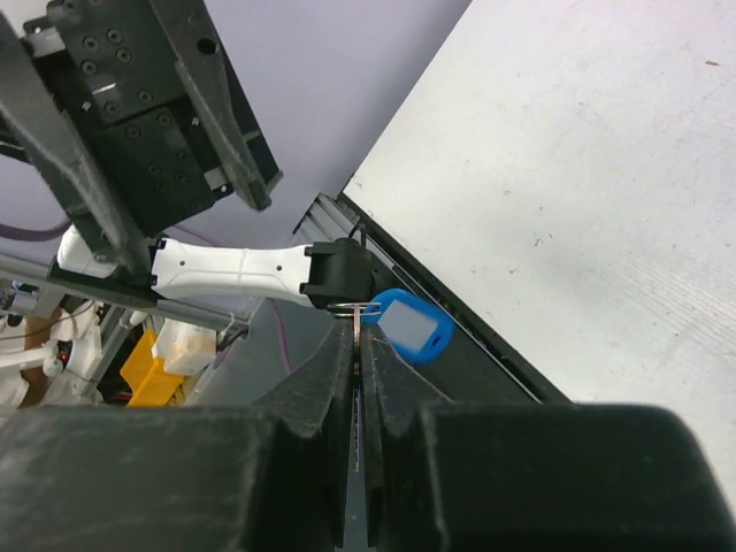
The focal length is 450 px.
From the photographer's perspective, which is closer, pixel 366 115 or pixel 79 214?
pixel 79 214

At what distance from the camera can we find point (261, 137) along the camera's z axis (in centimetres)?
22.1

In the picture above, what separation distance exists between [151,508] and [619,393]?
463 mm

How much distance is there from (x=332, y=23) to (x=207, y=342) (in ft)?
2.00

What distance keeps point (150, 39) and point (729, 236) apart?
0.46 metres

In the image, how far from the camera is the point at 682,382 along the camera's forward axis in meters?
0.38

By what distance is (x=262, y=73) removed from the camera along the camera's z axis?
675 millimetres

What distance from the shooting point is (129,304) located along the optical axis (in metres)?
0.56

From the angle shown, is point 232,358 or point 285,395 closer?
point 285,395

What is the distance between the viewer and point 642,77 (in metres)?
0.48

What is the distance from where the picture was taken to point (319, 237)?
0.79 metres

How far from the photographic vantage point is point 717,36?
0.45 meters

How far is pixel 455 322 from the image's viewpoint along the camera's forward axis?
21.87 inches

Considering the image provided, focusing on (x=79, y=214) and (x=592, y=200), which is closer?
(x=79, y=214)

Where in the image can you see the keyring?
(408, 326)

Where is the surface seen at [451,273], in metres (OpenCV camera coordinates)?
(0.110, -0.002, 0.580)

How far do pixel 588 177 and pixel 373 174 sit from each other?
1.142 feet

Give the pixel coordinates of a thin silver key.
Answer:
(357, 314)

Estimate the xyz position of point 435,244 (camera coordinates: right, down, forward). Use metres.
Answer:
(0.094, -0.041, 0.614)
